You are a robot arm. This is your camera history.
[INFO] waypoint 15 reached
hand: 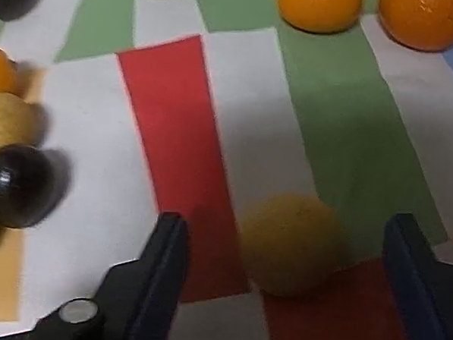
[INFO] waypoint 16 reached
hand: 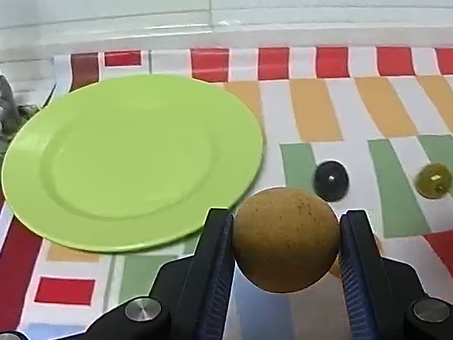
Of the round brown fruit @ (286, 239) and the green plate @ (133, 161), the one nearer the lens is the round brown fruit.
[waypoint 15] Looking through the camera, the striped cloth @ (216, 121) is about 6 in away.
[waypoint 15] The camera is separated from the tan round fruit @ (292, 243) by 4 in.
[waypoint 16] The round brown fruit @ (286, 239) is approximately 1 in in width.
